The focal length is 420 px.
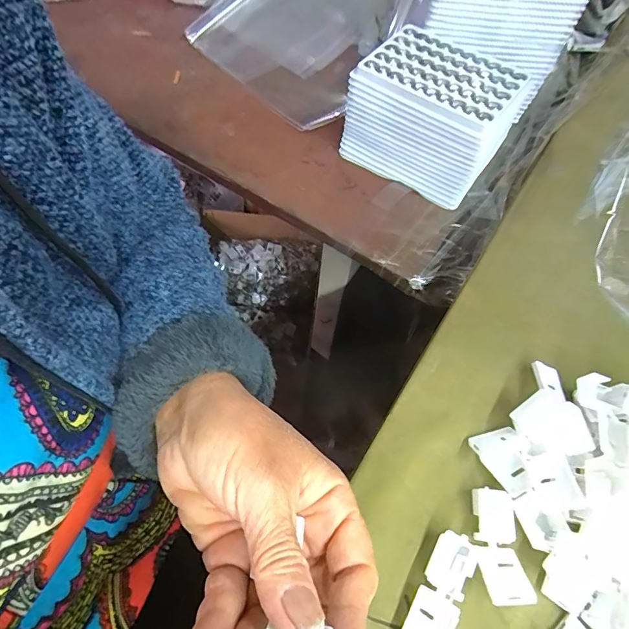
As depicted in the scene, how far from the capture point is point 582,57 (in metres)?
0.462

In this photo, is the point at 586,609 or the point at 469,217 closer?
the point at 586,609

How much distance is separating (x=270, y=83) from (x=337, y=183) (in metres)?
0.166

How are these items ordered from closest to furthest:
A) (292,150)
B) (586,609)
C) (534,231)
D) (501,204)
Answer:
1. (586,609)
2. (534,231)
3. (501,204)
4. (292,150)

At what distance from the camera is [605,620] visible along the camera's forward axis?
0.643 ft

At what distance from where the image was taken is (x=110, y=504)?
30.4 cm

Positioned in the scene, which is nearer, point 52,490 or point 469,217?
point 52,490

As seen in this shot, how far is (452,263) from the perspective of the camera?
0.358 metres

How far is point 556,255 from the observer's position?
311 mm

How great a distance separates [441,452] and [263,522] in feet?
0.392

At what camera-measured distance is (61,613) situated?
26.5 centimetres

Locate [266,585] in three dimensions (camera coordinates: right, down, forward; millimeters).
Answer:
(-18, 101, 157)

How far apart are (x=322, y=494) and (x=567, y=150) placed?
0.370 metres

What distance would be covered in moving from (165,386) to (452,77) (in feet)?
1.052

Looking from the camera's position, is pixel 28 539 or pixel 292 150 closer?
pixel 28 539

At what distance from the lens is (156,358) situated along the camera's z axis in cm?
21.2

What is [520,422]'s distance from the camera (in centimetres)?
23.9

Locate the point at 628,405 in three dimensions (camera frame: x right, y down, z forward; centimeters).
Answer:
(17.3, 5.0, 23.3)

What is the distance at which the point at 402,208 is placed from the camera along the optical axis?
0.384m

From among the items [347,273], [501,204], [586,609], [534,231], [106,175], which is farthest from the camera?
[347,273]

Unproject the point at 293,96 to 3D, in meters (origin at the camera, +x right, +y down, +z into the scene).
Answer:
(-0.023, -0.242, 0.466)

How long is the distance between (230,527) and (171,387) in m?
0.071

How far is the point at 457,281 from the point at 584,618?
8.96 inches
